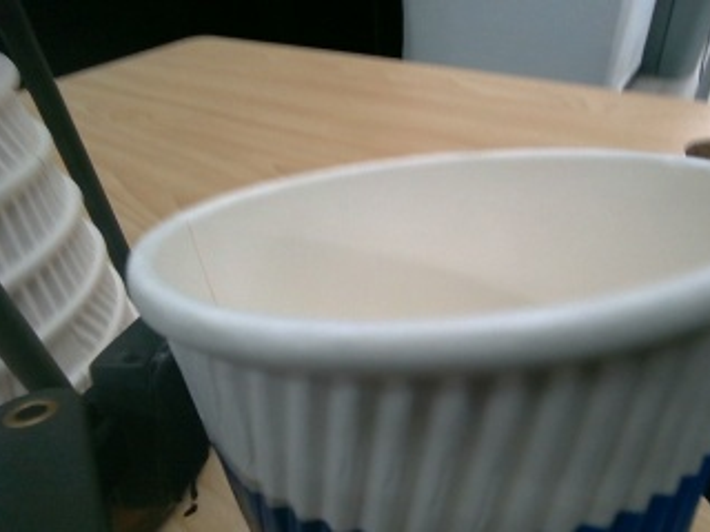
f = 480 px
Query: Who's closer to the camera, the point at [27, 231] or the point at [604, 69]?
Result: The point at [27, 231].
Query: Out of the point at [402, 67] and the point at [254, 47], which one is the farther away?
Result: The point at [254, 47].
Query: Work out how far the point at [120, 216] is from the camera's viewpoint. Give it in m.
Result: 0.261 m.
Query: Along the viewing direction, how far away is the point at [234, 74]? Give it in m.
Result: 0.447 m.
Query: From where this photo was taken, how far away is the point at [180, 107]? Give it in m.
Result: 0.386 m.
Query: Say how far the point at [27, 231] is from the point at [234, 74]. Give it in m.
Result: 0.387 m.
